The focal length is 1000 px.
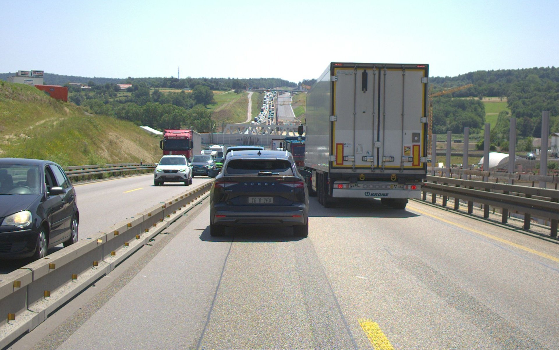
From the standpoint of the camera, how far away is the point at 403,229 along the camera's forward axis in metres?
20.3

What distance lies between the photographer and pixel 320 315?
9688 millimetres

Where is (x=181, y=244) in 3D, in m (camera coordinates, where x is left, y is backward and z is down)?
(1.63, -16.92, 1.22)

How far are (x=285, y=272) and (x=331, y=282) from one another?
111cm

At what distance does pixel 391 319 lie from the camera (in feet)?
30.9

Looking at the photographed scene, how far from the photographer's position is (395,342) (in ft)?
27.0

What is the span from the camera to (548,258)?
1524 centimetres

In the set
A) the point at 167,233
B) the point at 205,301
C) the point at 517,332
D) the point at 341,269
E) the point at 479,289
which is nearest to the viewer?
the point at 517,332

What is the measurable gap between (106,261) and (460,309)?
179 inches

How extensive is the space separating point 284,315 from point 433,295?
7.58 feet

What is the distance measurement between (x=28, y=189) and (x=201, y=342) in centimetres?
823

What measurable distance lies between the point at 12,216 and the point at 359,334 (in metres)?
6.52

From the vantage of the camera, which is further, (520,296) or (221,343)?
(520,296)

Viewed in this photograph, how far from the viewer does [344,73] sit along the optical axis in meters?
26.0

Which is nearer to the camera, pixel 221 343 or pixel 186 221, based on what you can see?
pixel 221 343

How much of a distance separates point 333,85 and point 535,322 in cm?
1950

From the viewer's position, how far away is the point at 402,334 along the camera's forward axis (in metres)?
8.68

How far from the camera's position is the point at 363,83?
25.9m

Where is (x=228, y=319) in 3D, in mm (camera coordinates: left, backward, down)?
(459, -9357, 1377)

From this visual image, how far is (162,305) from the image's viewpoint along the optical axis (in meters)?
10.1

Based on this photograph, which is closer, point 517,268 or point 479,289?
point 479,289

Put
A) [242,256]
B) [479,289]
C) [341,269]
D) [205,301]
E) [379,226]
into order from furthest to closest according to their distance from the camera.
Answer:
[379,226] > [242,256] > [341,269] > [479,289] > [205,301]

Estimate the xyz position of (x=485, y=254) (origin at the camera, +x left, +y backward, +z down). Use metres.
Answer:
(-3.28, -15.76, 1.30)
